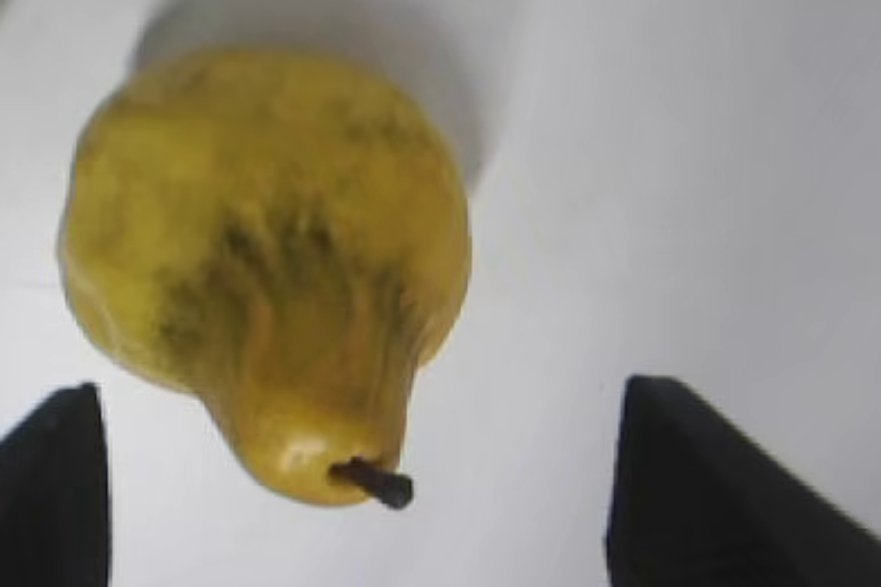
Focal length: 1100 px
would 0.1m of forward travel leave the gripper short of the pear @ (261, 257)
[A] No
[B] Yes
Answer:
[A] No
L/R offset to the pear @ (261, 257) from the tips?
Answer:
0.014m left.
